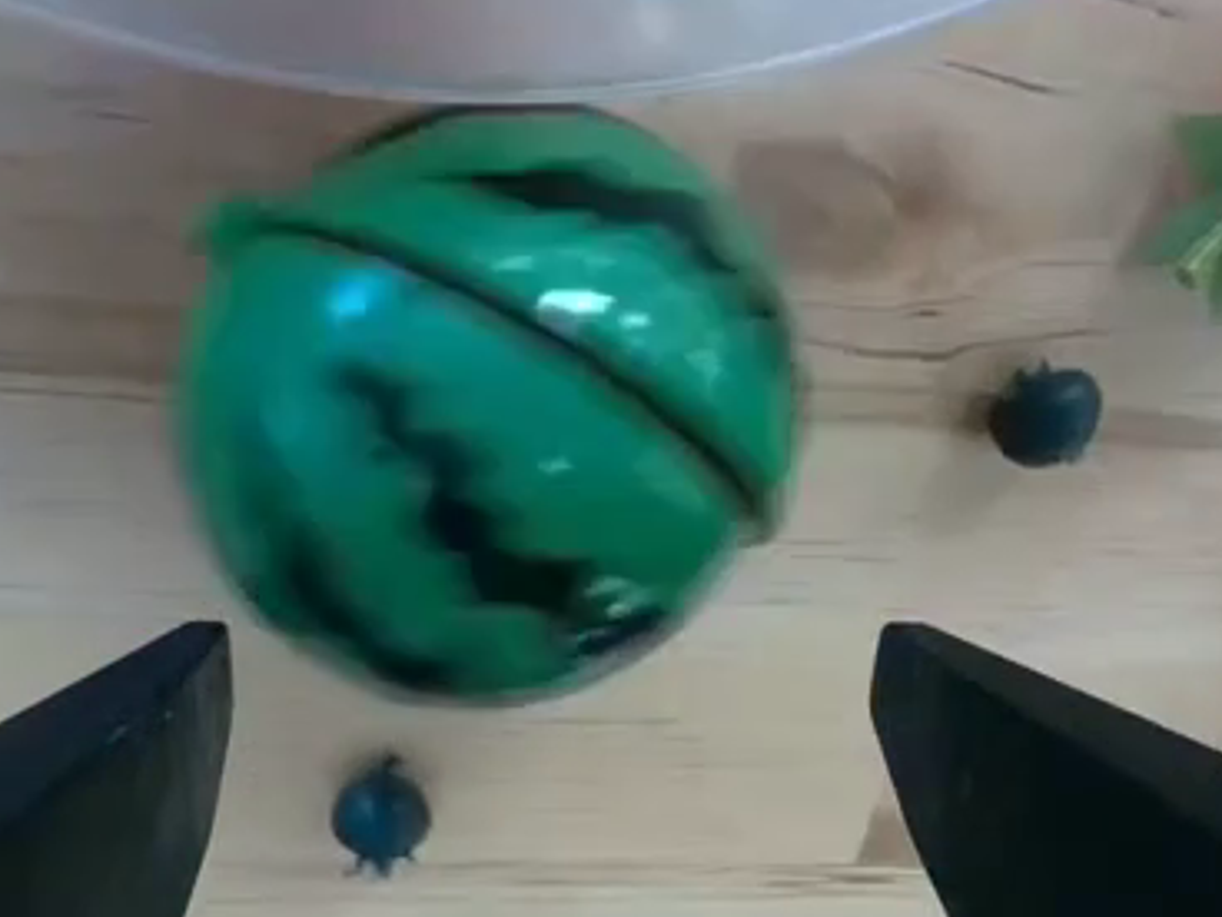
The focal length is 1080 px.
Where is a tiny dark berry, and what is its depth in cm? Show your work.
Location: (376, 815)
Edges: (356, 772), (406, 862)
Apparent size = sqrt((406 - 356)**2 + (862 - 772)**2) = 103 px
Actual size ~ 1.6 cm
Distance from the camera = focal length * actual size / apparent size = 1080 * 1.6 / 103 = 16.8 cm
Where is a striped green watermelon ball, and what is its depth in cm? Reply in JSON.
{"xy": [489, 397], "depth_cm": 9.2}
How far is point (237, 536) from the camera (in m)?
0.10
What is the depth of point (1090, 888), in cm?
7.6
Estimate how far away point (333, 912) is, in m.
0.18
